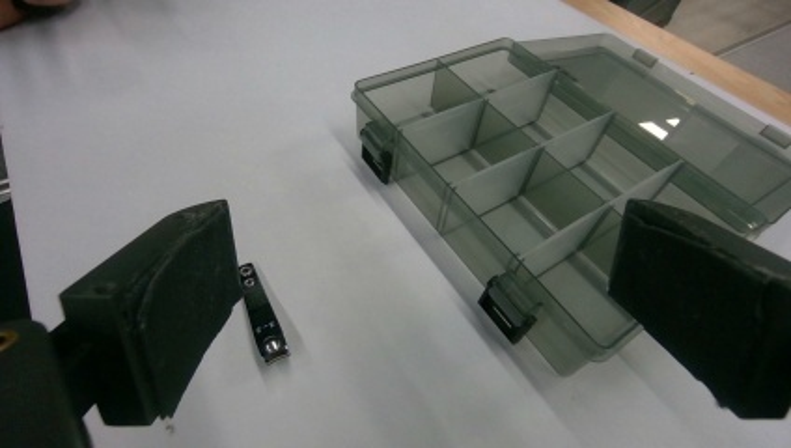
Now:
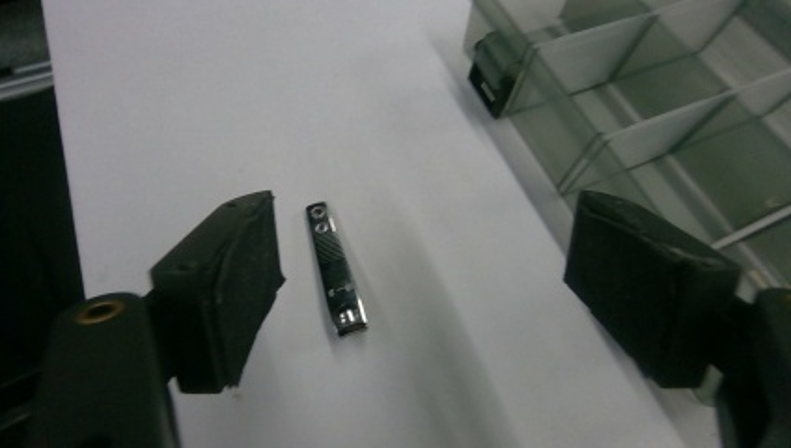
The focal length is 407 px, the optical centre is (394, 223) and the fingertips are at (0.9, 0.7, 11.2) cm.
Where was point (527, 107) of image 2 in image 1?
[408, 173]
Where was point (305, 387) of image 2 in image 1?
[239, 411]
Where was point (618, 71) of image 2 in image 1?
[475, 140]
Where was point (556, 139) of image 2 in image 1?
[428, 192]
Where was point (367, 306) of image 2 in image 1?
[288, 337]
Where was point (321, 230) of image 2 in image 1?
[249, 284]
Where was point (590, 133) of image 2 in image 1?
[443, 184]
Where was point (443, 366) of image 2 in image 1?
[356, 377]
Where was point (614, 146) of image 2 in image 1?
[459, 192]
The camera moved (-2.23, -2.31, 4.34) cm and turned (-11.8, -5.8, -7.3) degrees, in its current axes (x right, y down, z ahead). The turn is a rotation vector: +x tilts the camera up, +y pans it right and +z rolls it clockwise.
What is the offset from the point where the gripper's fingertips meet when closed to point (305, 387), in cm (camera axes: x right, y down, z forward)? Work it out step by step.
Match in image 1: (239, 411)
Lens distortion: small
With the camera's turn undone = (239, 411) rotated by (11.8, 5.8, 7.3) degrees = (277, 296)
Disparity in y = 296 - 387 = -91 px
Pixels from centre = 296 - 223 = 73 px
Depth = (focal length · move down - pixels from centre · move ahead) / disparity = (407 · (-2.31) - 73 · 4.34) / (-91) = (-940.17 - 316.82) / (-91) = -1256.99 / (-91) = 13.8 cm
Right of the camera = (x - centre x) · depth / focal length = (305 - 394) · 13.8 / 407 = -3.0 cm
Down from the camera = (y - centre y) · depth / focal length = (387 - 223) · 13.8 / 407 = 5.6 cm
Offset = (right, down, depth) - fingertips = (-3.0, 5.6, 13.8) - (0.9, 0.7, 11.2) = (-3.9, 4.9, 2.6) cm
Is that point where the fingertips would close? no
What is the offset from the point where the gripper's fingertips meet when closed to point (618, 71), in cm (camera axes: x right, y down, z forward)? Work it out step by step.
Match in image 1: (475, 140)
Lens distortion: small
With the camera's turn undone = (475, 140) rotated by (11.8, 5.8, 7.3) degrees = (542, 59)
Disparity in x = 542 - 618 = -76 px
Pixels from centre = 542 - 394 = 148 px
Depth = (focal length · move right - pixels from centre · move ahead) / disparity = (407 · (-2.23) - 148 · 4.34) / (-76) = (-907.61 - 642.32) / (-76) = -1549.93 / (-76) = 20.4 cm
Right of the camera = (x - centre x) · depth / focal length = (618 - 394) · 20.4 / 407 = 11.2 cm
Down from the camera = (y - centre y) · depth / focal length = (71 - 223) · 20.4 / 407 = -7.6 cm
Offset = (right, down, depth) - fingertips = (11.2, -7.6, 20.4) - (0.9, 0.7, 11.2) = (10.3, -8.3, 9.2) cm
Is that point where the fingertips would close? no
